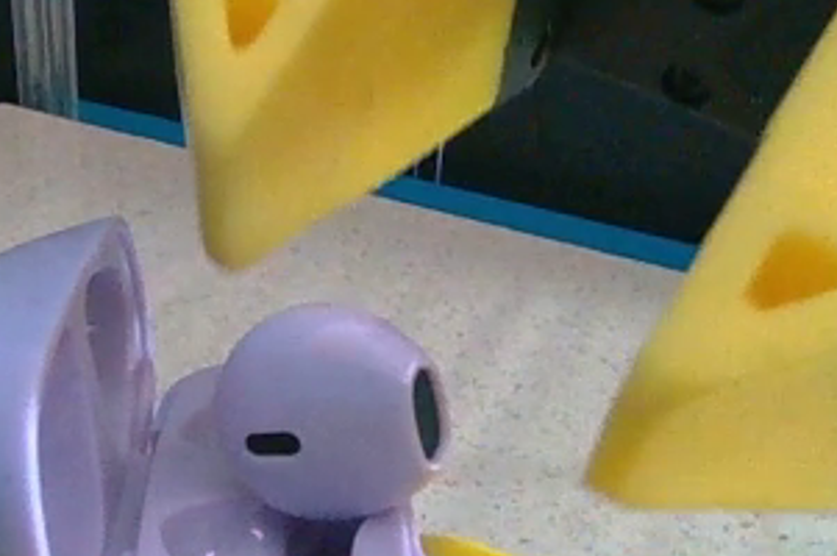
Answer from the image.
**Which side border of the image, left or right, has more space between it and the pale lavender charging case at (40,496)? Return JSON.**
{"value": "right"}

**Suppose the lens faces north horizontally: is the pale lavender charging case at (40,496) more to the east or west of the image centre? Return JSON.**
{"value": "west"}

